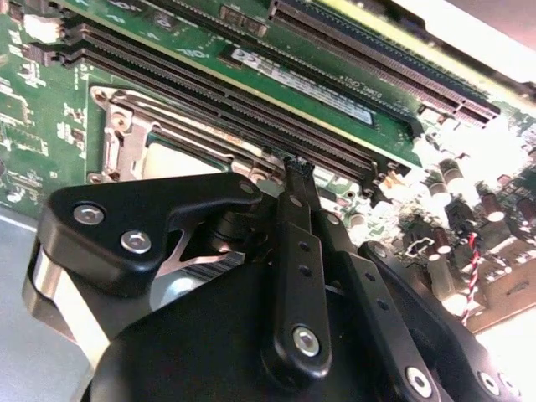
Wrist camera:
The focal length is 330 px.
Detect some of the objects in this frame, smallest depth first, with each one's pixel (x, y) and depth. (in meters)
green RAM stick: [378, 131]; 0.117 m
green computer motherboard: [294, 76]; 0.118 m

